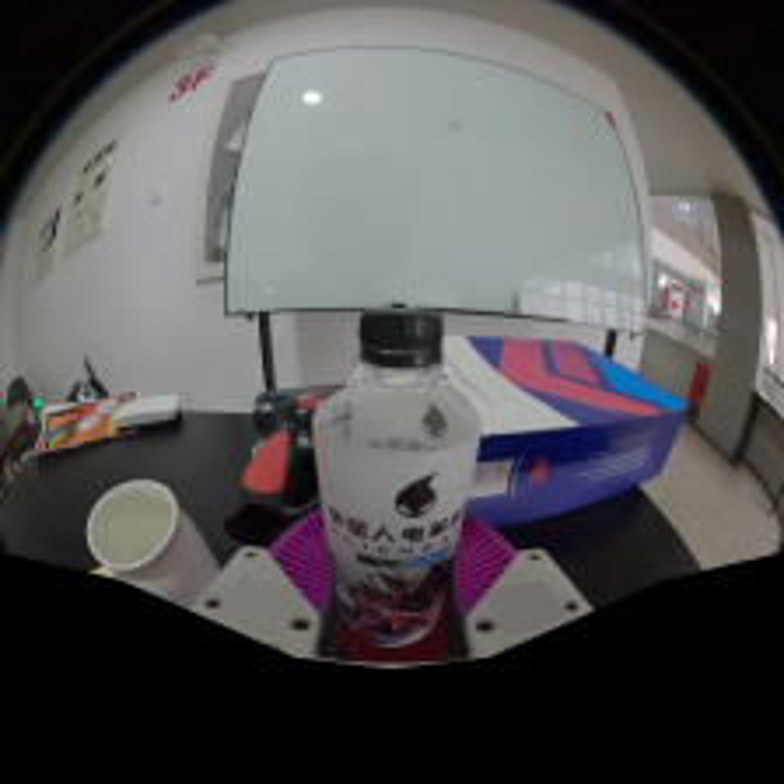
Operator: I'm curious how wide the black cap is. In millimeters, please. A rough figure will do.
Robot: 17
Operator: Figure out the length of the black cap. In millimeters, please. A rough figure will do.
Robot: 25
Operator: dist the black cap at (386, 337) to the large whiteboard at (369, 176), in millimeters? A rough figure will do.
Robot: 679
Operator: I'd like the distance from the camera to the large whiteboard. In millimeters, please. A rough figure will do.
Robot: 574
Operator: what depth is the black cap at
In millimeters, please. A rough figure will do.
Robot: 91
